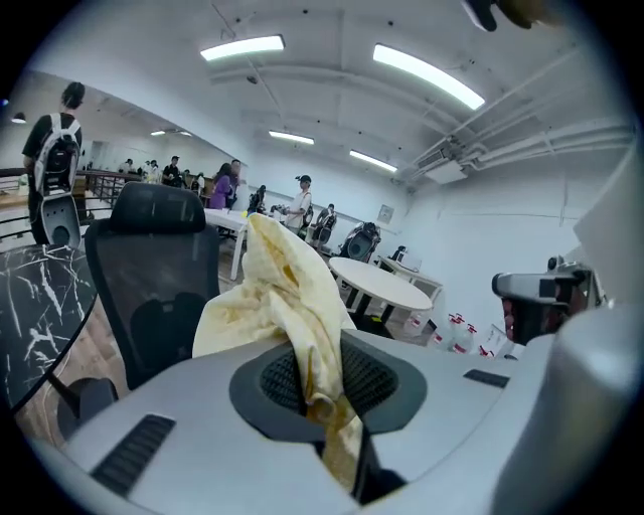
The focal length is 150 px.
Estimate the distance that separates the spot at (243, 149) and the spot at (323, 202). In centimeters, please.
Roughly 348.2 centimeters.

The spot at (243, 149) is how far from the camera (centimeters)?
About 430.5 centimeters.

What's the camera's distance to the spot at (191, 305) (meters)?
It's about 0.509 meters away.

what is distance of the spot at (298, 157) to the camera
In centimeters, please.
About 506.0 centimeters from the camera.

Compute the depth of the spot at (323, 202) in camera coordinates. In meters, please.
Maybe 5.458 meters.

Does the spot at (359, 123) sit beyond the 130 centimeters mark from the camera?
Yes

